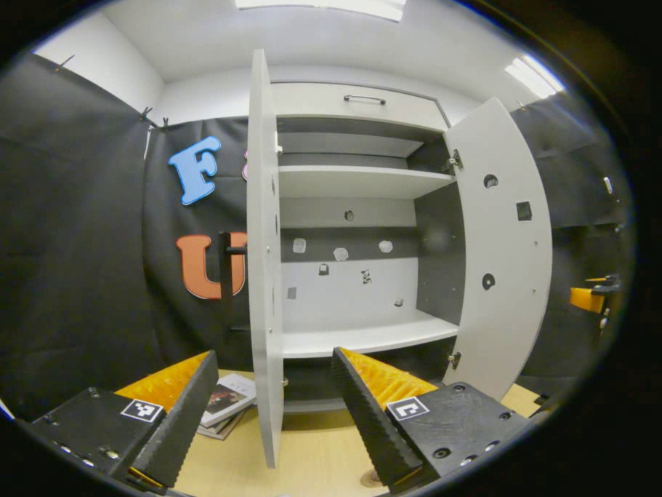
camera to the point at (288,344) distance pls
I need it in m. -> 0.472 m or so.
How far is the cabinet at (366,180) from me, looking through this camera? I need it in m. -> 0.570 m or so.
Depth estimate for the point at (202,222), please. I need it in m. -> Its depth is about 0.857 m.
Estimate how far from the lens the point at (178,283) is. I need it in m. -> It's about 0.817 m away.
I wonder if the point at (90,253) is further away from the camera than the point at (160,247). Return a boolean. -> False
